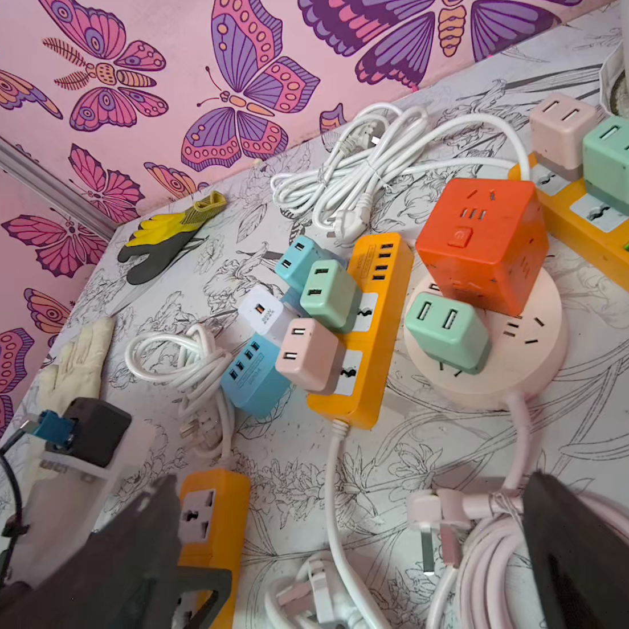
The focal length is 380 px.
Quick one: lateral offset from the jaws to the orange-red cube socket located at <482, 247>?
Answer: Right 7.5 cm.
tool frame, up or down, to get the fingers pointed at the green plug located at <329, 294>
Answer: Down.
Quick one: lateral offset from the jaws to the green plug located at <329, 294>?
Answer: Left 1.9 cm.
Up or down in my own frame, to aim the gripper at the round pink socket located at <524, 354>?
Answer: Down.
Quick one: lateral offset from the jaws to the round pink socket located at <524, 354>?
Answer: Right 10.6 cm.
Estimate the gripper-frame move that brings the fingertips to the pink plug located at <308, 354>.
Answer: Left 3.2 cm, down 7.7 cm, forward 16.0 cm.
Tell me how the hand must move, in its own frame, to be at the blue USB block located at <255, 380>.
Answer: Left 8.8 cm, down 14.0 cm, forward 20.8 cm.
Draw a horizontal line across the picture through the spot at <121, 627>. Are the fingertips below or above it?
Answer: Above.
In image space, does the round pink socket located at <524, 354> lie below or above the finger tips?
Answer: Above.
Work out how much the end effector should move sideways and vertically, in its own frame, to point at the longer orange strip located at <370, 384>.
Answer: Right 1.3 cm, down 10.8 cm.
